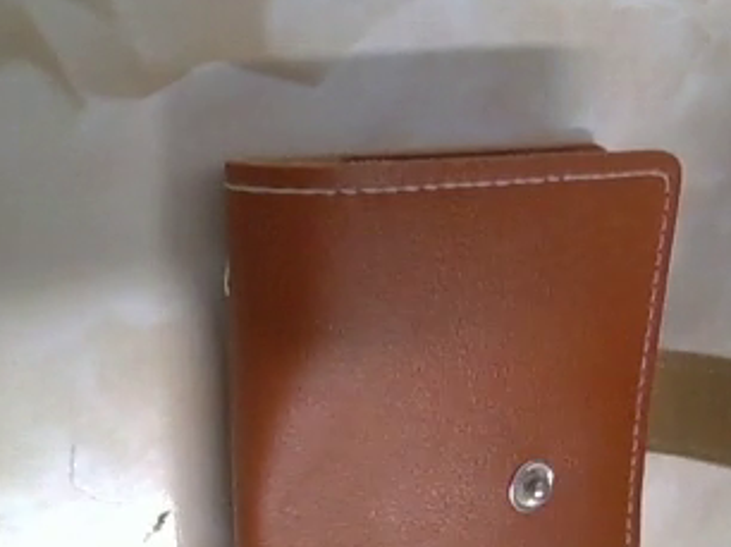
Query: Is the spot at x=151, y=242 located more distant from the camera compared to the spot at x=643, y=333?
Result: nope
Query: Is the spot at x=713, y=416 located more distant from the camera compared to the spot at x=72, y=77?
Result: yep
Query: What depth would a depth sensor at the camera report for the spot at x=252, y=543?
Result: around 12.8 cm
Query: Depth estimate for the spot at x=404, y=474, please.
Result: around 13.5 cm
